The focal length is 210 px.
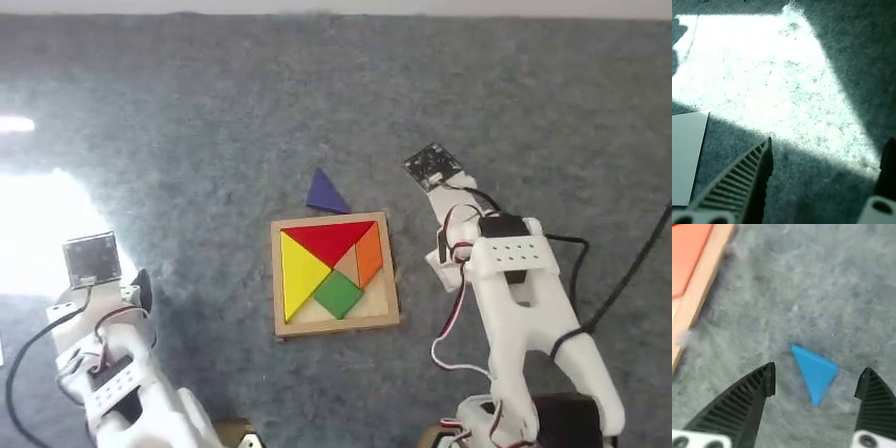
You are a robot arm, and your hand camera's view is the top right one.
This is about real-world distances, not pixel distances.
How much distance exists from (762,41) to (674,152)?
5.72 inches

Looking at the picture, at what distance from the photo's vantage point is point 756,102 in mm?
199

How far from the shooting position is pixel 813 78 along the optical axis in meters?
0.184

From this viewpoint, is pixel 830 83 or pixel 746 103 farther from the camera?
pixel 746 103

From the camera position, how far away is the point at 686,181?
7.47 inches

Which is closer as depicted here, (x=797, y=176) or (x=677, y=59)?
(x=797, y=176)

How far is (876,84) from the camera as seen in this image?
0.521 ft

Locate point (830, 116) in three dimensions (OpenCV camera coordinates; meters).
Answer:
(0.036, 0.003, 0.162)

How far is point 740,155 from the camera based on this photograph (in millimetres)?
177

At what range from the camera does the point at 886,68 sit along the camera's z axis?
0.161 m

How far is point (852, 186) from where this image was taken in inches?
5.29

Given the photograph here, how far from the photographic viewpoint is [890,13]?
183 mm

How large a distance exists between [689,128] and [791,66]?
119 millimetres

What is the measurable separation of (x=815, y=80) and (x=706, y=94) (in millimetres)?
122

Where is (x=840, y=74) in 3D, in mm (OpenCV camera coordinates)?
(48, -31, 175)

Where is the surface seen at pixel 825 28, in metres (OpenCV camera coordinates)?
(0.040, -0.082, 0.205)

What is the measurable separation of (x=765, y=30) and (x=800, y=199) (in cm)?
18.3

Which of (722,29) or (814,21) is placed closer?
(814,21)

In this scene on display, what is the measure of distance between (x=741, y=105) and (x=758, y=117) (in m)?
0.025

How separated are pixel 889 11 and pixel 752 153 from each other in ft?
0.566

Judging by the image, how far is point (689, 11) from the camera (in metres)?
0.330

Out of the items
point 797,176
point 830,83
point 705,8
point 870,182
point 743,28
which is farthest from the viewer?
point 705,8

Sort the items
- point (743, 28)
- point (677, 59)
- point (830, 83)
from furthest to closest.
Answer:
point (677, 59), point (743, 28), point (830, 83)
